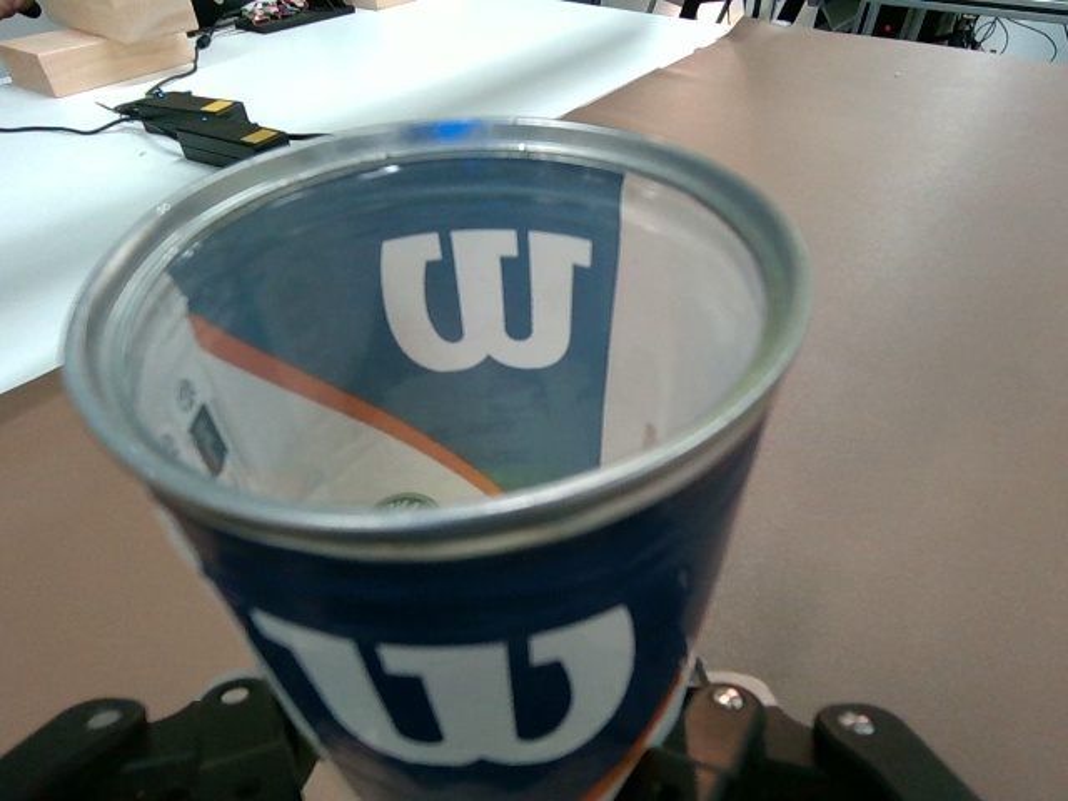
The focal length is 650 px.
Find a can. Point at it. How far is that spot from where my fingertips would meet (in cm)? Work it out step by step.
Where the fingertips would meet: at (498, 652), depth ~ 16.4 cm
Can: at (439, 379), depth ~ 14.9 cm
Ahead = object depth - fingertip depth = 14.9 - 16.4 = -1.5 cm
Right of the fingertips ~ -1.3 cm
Down from the fingertips ~ -6.9 cm
Distance = sqrt(ahead**2 + right**2 + down**2) = sqrt((-1.5)**2 + (-1.3)**2 + (-6.9)**2) = 7.2 cm
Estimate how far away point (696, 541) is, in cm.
8.0
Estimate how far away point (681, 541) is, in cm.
7.7
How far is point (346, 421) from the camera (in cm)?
14.6
